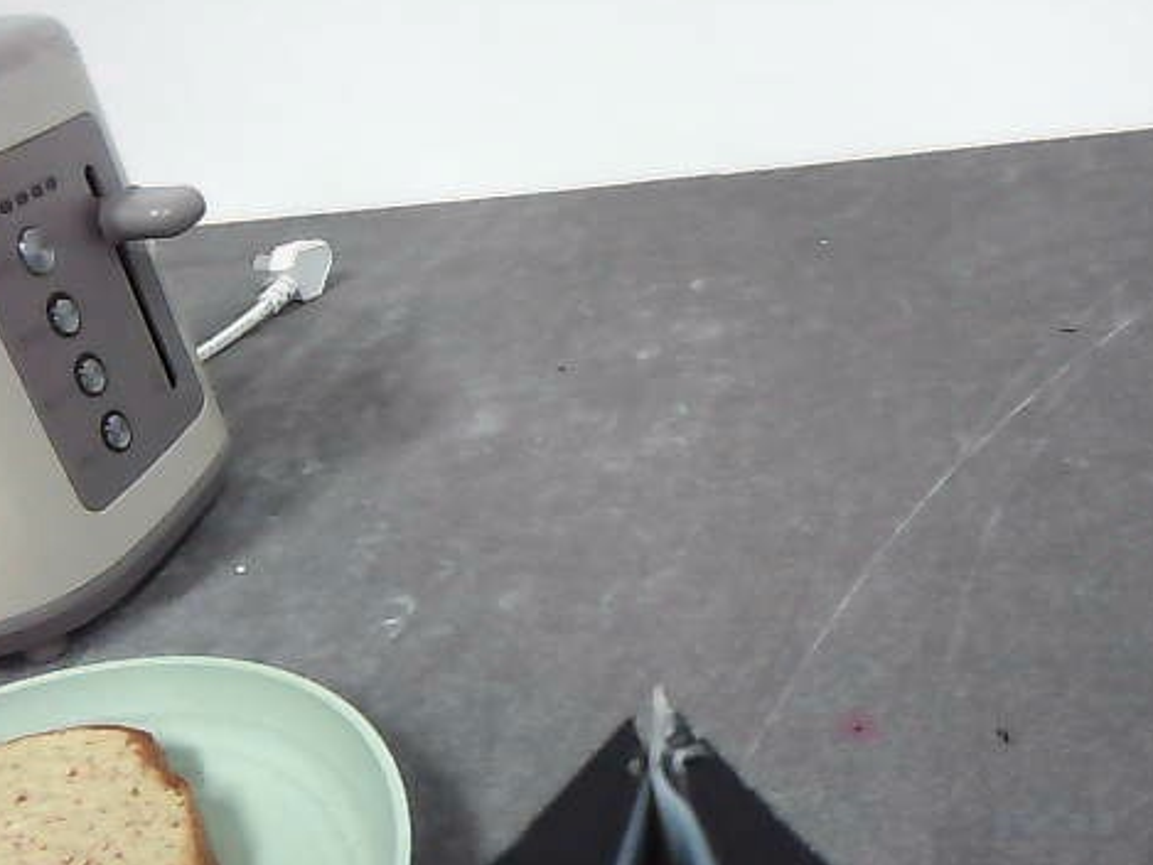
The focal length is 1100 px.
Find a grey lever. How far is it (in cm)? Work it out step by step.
Location: (153, 205)
Edge pixels: (99, 215), (202, 215)
Apparent size = 202 - 99 = 103 px
Actual size: about 3.3 cm
Distance from the camera = focal length * actual size / apparent size = 1100 * 3.3 / 103 = 35.2 cm
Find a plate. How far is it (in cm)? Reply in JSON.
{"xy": [306, 797], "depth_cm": 29.6}
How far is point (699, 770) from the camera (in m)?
0.113
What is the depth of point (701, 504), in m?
0.405
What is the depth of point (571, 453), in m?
0.452
